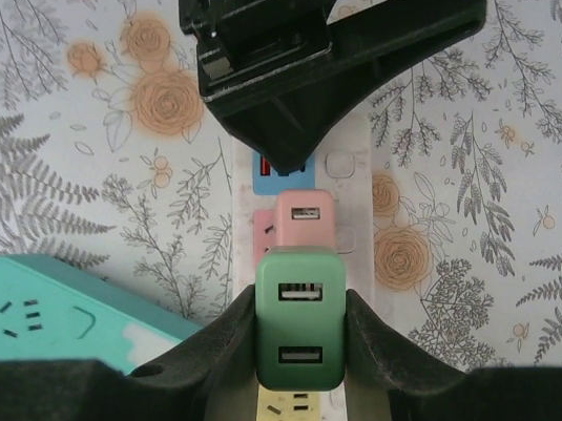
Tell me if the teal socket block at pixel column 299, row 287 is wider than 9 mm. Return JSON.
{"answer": true}

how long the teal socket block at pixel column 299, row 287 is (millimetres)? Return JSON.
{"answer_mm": 41}

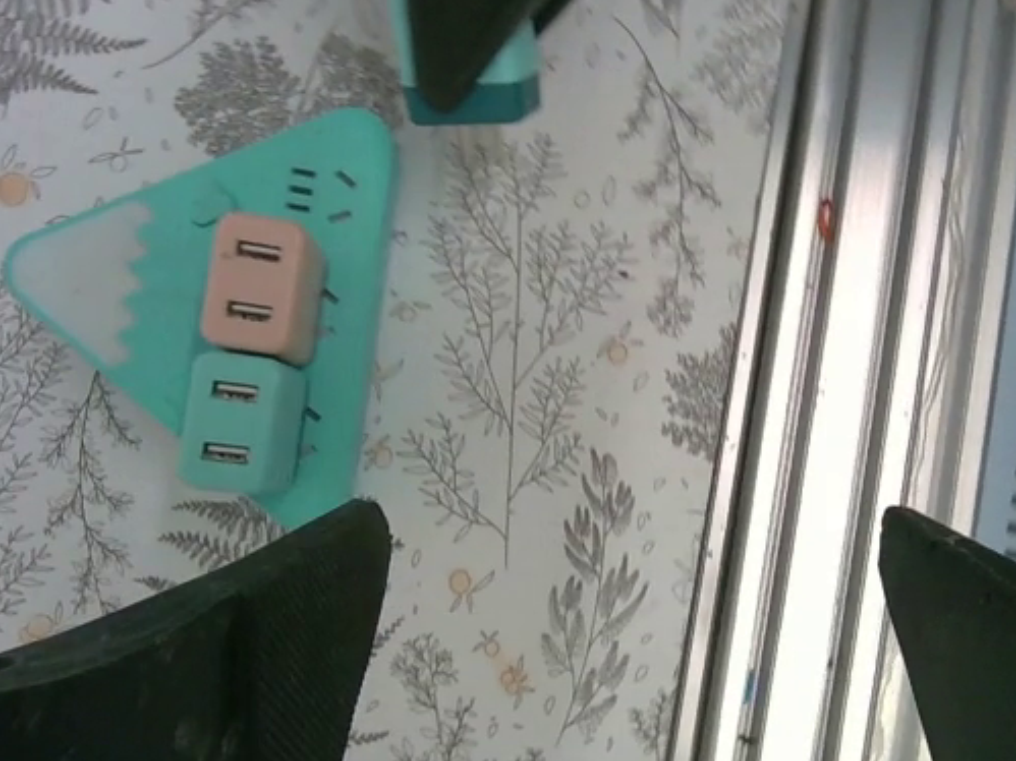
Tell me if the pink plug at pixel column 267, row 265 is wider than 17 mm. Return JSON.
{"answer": true}

